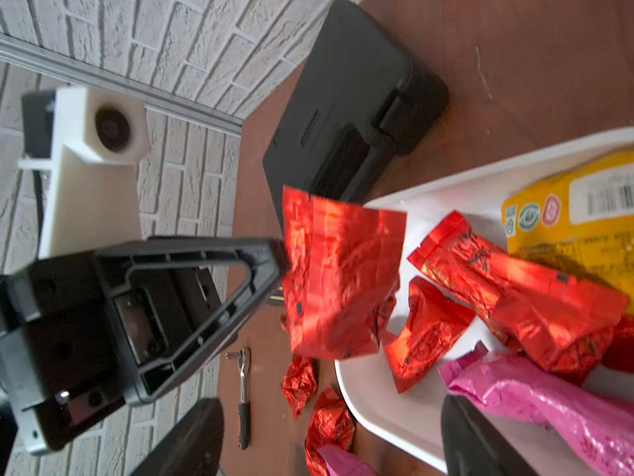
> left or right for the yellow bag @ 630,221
right
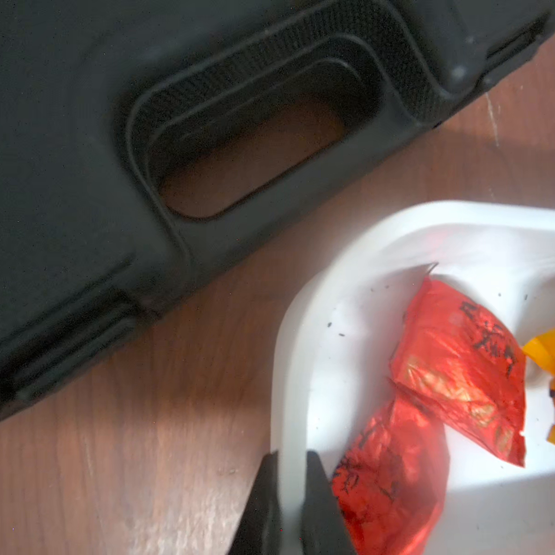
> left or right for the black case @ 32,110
left
